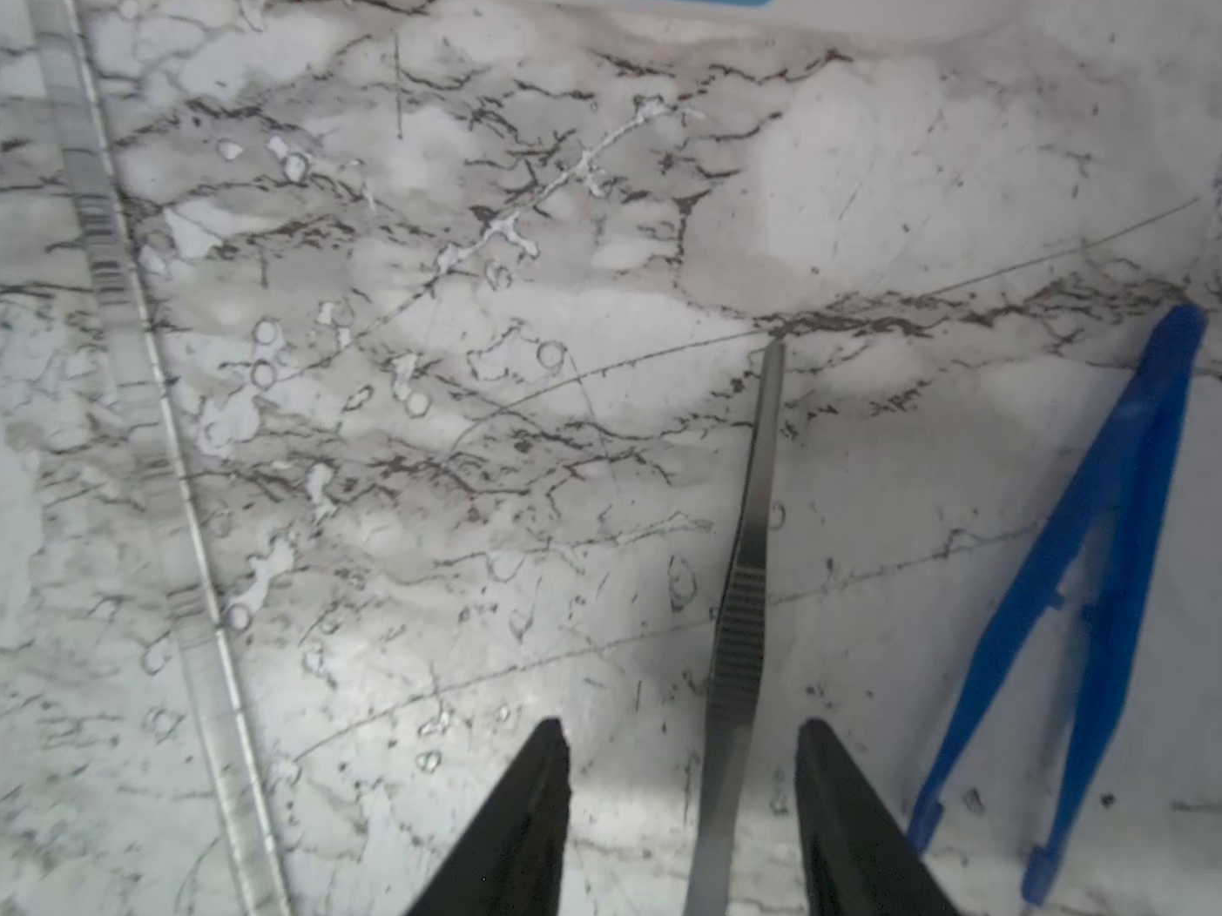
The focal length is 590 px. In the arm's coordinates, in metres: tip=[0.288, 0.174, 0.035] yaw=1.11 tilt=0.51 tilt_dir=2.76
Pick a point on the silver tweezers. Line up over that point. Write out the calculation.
Silver tweezers: at (740, 626)
Spot straight below the gripper: (682, 695)
Offset right in the picture ≈ 0.011 m
Offset up in the picture ≈ 0.013 m
Picture right, in the arm's axes = (cos(yaw), sin(yaw)) = (cos(1.11), sin(1.11)) = (0.445, 0.896)
Picture up, in the arm's axes = (-sin(yaw), cos(yaw)) = (-0.896, 0.445)
Move = offset right × picture right + offset up × picture up = 0.011 × (0.445, 0.896) + 0.013 × (-0.896, 0.445) = (-0.007, 0.016) m
Target = tip + move = (0.288, 0.174) + (-0.007, 0.016) = (0.281, 0.190) m
Length of the move = √((-0.007)² + 0.016²) = 0.017 m
Lined up before moving (within 0.02 m)? 0.017 < 0.02, so yes
